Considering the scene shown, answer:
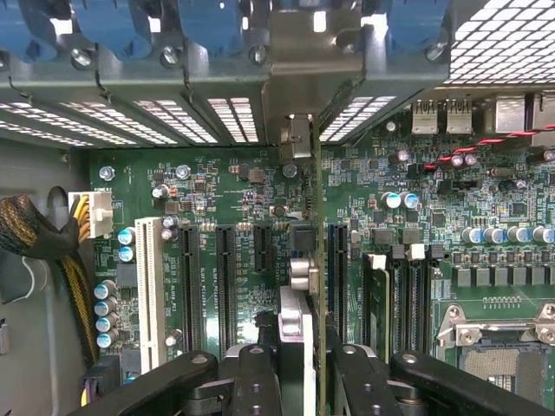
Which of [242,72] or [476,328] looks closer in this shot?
[242,72]

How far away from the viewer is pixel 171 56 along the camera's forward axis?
0.254 ft

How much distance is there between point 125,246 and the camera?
0.18 m

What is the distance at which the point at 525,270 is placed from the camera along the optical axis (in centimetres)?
19.0

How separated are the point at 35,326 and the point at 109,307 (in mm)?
37

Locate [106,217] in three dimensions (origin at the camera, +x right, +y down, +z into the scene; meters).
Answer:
(-0.089, 0.003, 0.178)

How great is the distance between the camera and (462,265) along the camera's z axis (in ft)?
0.63

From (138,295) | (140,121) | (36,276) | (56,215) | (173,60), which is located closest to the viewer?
(173,60)

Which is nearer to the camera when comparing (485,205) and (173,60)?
(173,60)

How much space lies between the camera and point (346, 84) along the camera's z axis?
0.282 feet

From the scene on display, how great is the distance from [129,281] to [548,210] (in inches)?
9.37

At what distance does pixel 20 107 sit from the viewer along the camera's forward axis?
3.77 inches

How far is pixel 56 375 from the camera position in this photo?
16.8 centimetres

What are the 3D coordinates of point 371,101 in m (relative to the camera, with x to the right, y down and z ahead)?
(0.028, -0.032, 0.100)

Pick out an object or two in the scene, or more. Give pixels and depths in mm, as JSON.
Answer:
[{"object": "green board", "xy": [225, 200], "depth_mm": 189}]

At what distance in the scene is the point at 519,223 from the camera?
192 millimetres

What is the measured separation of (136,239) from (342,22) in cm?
14.6

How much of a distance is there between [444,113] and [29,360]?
0.23 metres
